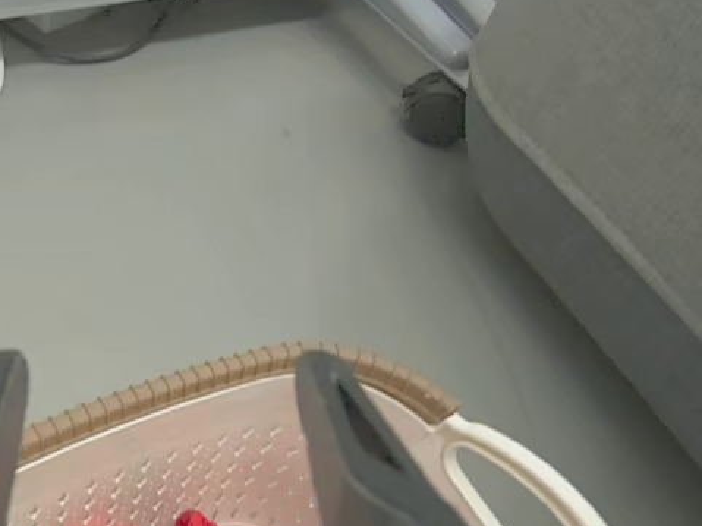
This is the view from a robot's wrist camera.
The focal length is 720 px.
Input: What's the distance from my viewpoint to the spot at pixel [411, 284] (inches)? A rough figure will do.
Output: That's 22 in.
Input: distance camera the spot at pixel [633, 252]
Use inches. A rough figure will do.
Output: 18 in from the camera.
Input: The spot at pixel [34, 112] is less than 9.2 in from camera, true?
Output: No
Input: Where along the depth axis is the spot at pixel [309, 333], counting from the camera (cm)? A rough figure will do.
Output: 50 cm or so.
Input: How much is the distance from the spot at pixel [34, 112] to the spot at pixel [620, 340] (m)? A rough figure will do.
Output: Approximately 0.45 m.
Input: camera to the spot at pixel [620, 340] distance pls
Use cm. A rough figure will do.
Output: The depth is 50 cm.
